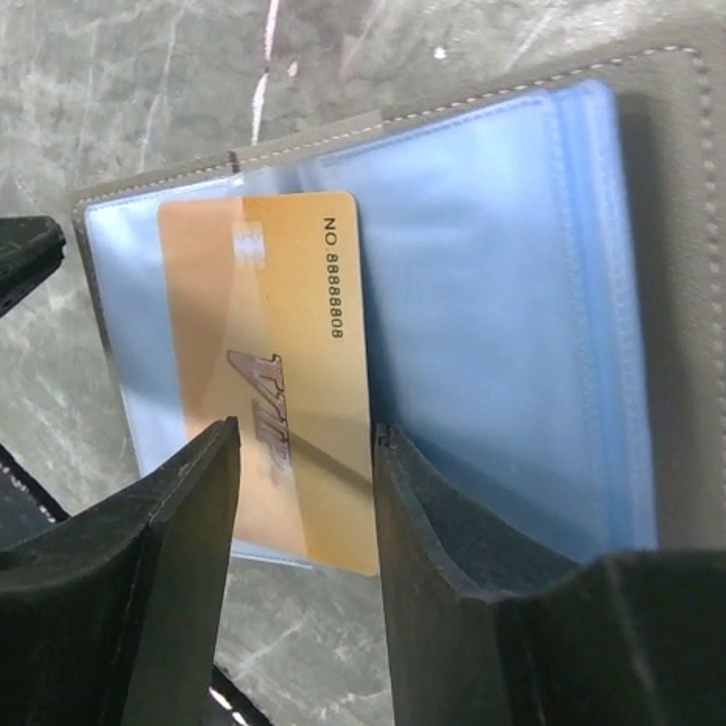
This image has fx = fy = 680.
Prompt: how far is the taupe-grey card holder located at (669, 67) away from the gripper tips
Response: 3.8 inches.

